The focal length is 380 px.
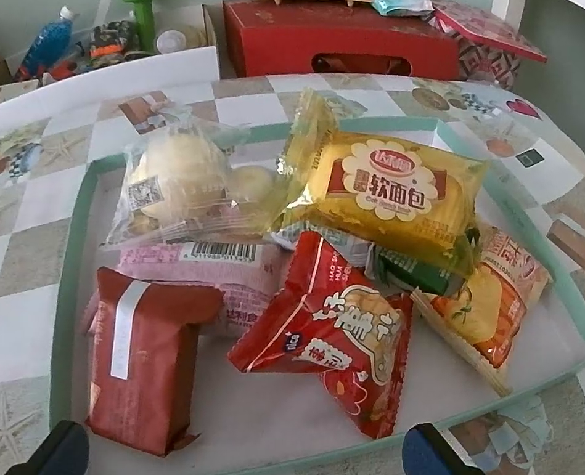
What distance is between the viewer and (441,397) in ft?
0.558

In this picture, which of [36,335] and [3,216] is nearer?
[36,335]

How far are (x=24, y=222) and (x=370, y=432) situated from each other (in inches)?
11.49

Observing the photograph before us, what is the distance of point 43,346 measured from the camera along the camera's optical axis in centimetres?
18.0

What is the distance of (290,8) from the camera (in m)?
0.542

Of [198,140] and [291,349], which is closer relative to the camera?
[291,349]

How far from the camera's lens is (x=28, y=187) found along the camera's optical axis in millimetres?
281

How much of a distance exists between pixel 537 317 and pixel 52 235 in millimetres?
342

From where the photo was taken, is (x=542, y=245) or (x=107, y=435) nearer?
(x=107, y=435)

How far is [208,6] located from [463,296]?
0.683 metres

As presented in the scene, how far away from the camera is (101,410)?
13.5 cm

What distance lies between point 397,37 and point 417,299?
0.461m

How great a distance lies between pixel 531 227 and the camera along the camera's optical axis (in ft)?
0.737

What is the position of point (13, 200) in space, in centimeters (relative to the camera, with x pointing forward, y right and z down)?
(27.1, -24.3, -4.6)

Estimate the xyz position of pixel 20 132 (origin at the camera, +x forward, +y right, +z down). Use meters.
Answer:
(0.337, -0.295, -0.137)

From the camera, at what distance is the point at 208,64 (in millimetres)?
411

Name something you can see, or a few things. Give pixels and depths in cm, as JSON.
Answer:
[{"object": "dark red packet", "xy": [143, 360], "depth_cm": 13.7}, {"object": "yellow bread packet", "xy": [390, 193], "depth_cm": 15.3}, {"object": "red snack bag", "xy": [328, 341], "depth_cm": 13.3}, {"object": "shallow green-rimmed tray", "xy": [63, 323], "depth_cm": 16.9}]

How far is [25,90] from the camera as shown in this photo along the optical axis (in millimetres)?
450
